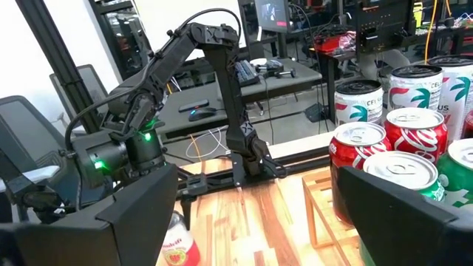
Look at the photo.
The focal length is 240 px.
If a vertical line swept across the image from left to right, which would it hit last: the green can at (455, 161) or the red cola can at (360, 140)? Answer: the green can
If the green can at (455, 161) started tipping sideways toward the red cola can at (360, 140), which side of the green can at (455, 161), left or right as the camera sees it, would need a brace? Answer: left
